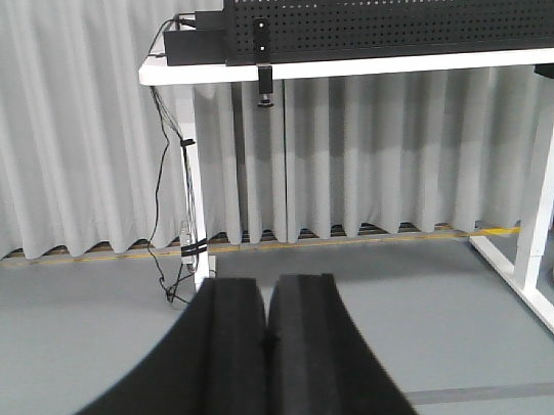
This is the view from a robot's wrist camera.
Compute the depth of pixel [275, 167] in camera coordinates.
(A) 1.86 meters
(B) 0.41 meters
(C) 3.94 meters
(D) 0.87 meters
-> A
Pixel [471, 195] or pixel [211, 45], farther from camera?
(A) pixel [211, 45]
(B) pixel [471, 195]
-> B
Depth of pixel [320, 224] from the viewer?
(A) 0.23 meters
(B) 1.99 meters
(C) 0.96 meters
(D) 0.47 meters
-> B
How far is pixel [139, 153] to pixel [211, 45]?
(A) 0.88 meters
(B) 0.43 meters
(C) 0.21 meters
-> A
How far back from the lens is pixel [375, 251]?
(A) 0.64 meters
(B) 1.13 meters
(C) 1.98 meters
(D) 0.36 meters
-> C
